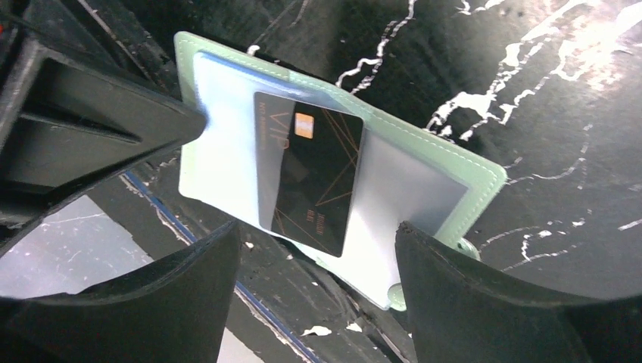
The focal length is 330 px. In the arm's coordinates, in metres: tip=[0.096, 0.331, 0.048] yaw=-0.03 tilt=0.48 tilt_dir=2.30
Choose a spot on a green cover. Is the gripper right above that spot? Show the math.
Green cover: at (473, 170)
Spot straight below the gripper: (331, 203)
Error right in the image ≈ 0.060 m
Error up in the image ≈ 0.030 m
Image right, in the arm's axes = (cos(yaw), sin(yaw)) = (cos(-0.03), sin(-0.03)) = (1.000, -0.030)
Image up, in the arm's axes = (-sin(yaw), cos(yaw)) = (0.030, 1.000)
Move = error right * image right + error up * image up = 0.060 * (1.000, -0.030) + 0.030 * (0.030, 1.000) = (0.061, 0.028) m
Target = tip + move = (0.096, 0.331) + (0.061, 0.028) = (0.157, 0.359) m
Length of the move = sqrt(0.061^2 + 0.028^2) = 0.067 m
Lined up (within 0.02 m)? 0.067 >= 0.02, so no
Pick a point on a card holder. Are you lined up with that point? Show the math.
Card holder: at (426, 183)
Spot straight below the gripper: (331, 203)
Error right in the image ≈ 0.043 m
Error up in the image ≈ 0.021 m
Image right, in the arm's axes = (cos(yaw), sin(yaw)) = (cos(-0.03), sin(-0.03)) = (1.000, -0.030)
Image up, in the arm's axes = (-sin(yaw), cos(yaw)) = (0.030, 1.000)
Move = error right * image right + error up * image up = 0.043 * (1.000, -0.030) + 0.021 * (0.030, 1.000) = (0.044, 0.020) m
Target = tip + move = (0.096, 0.331) + (0.044, 0.020) = (0.140, 0.351) m
Length of the move = sqrt(0.044^2 + 0.020^2) = 0.048 m
Lined up (within 0.02 m)? 0.048 >= 0.02, so no
